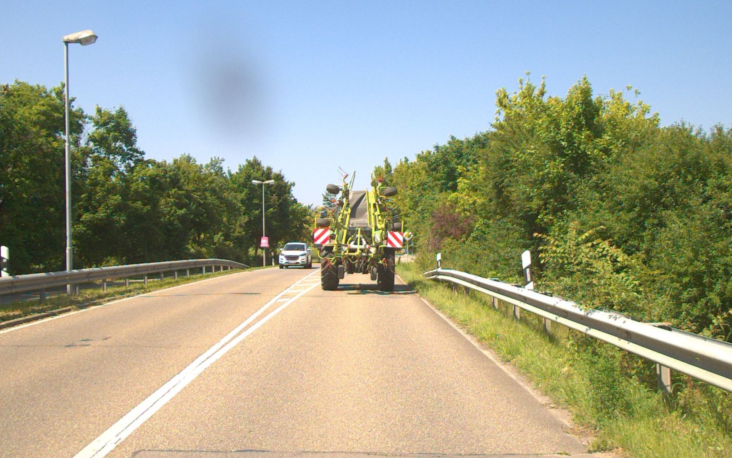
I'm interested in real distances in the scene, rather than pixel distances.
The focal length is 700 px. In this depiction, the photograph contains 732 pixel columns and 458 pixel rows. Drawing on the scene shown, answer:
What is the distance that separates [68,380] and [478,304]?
9.20 meters

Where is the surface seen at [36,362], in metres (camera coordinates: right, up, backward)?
(-3.85, -1.49, -8.12)

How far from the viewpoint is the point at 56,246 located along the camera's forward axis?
27.2 meters

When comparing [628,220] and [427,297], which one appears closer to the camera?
[628,220]

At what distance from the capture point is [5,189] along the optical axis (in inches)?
910

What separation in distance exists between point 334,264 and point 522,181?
6147 millimetres

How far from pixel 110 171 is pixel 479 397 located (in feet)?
114

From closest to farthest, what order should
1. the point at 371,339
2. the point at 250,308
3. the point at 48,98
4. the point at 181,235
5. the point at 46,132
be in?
the point at 371,339 < the point at 250,308 < the point at 46,132 < the point at 48,98 < the point at 181,235

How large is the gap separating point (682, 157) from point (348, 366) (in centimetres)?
584

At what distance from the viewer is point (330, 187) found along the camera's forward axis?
2021 cm

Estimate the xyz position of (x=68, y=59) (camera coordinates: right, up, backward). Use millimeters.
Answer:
(-7479, 4056, -17522)

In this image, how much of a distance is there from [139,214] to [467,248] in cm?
1830

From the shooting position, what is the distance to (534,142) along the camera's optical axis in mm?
16962

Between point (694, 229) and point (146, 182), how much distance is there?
34.9 m

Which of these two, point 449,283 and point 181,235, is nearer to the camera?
point 449,283

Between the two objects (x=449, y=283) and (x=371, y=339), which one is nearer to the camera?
(x=371, y=339)

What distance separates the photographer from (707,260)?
8787mm

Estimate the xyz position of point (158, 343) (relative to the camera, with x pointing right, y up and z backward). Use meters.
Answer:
(-2.93, -1.55, -9.82)

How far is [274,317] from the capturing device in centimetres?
1349

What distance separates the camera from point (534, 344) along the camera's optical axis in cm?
880

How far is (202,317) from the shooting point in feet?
44.1

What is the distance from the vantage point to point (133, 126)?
4057 cm

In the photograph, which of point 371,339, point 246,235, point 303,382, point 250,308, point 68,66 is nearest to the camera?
point 303,382
